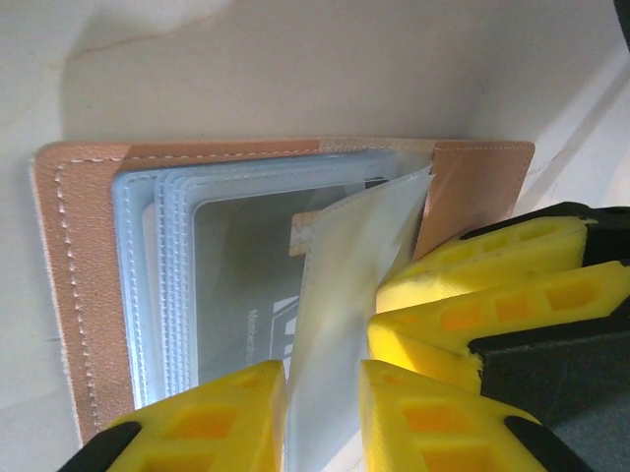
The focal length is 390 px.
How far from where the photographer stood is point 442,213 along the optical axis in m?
0.136

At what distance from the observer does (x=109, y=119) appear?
0.070 m

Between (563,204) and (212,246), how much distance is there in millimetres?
111

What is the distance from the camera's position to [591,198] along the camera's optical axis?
22.7 cm

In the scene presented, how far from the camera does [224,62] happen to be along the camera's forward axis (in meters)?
0.078

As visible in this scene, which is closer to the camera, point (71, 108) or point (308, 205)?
point (71, 108)

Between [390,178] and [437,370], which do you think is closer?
[437,370]

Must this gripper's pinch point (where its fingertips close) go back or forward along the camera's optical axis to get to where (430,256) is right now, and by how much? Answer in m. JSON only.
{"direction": "forward", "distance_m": 0.041}

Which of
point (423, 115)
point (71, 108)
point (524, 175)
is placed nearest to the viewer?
point (71, 108)

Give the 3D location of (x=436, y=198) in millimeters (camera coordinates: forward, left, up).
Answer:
(130, -41, 13)

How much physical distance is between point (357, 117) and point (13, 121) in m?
0.074

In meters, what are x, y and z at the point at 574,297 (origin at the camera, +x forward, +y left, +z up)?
(0.084, -0.057, -0.014)

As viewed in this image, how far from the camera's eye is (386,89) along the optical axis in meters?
0.105

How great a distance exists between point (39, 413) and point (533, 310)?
11.2cm

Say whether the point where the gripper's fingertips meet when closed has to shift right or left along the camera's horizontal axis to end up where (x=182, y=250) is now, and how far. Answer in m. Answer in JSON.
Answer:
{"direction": "left", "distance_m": 0.029}

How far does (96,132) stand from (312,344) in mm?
78

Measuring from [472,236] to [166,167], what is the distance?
109 mm

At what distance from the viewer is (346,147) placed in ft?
0.340

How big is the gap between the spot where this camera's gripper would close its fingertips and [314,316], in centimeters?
2.0

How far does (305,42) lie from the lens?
0.086 meters

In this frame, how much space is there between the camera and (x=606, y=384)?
71 millimetres

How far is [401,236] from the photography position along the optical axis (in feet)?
0.410

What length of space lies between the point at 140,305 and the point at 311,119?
0.192ft

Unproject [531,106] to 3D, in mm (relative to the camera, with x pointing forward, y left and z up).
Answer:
(149, -84, 50)

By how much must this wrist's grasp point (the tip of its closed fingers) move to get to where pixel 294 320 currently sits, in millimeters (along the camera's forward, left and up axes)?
(16, 7, 11)

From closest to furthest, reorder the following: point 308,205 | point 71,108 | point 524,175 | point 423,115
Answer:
point 71,108 < point 308,205 < point 423,115 < point 524,175

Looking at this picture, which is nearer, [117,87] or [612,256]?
[117,87]
